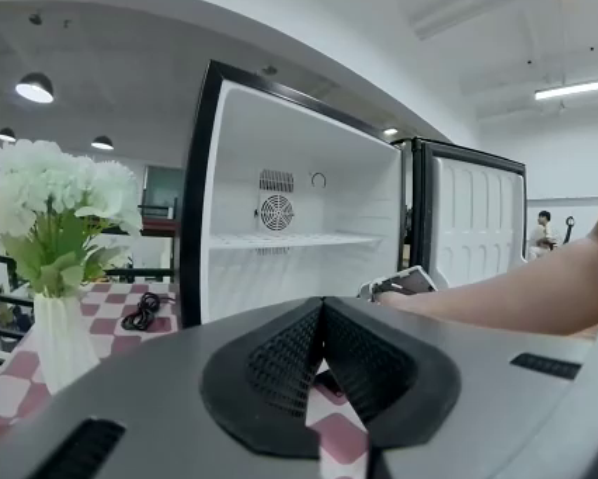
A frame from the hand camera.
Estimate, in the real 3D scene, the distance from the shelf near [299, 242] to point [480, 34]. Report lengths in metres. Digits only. 3.5
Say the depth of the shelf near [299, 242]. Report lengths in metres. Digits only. 0.3
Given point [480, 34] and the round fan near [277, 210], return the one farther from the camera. point [480, 34]
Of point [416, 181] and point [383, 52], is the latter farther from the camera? yes
